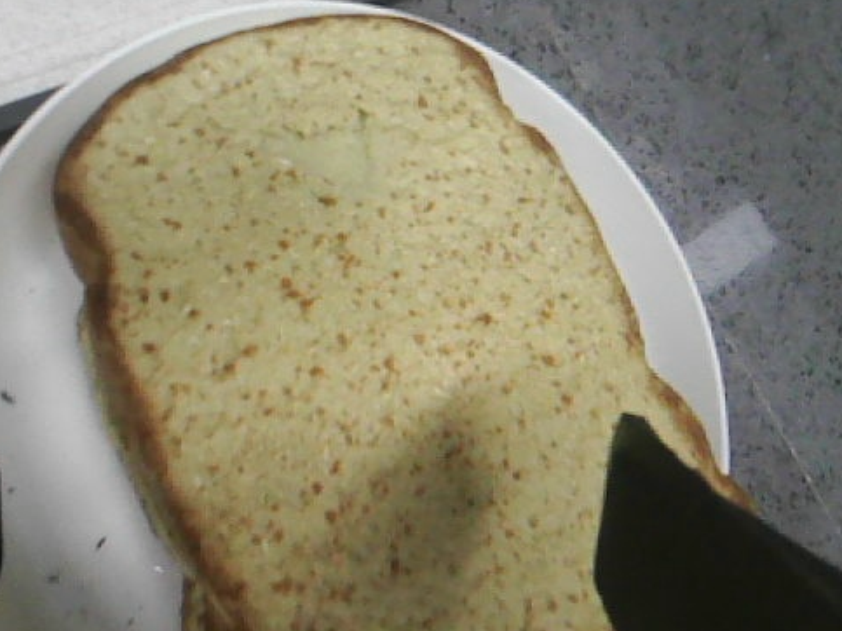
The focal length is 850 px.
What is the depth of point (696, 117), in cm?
26.0
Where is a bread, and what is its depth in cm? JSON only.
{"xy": [365, 342], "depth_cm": 15.8}
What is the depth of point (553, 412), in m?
0.171
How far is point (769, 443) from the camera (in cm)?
24.2
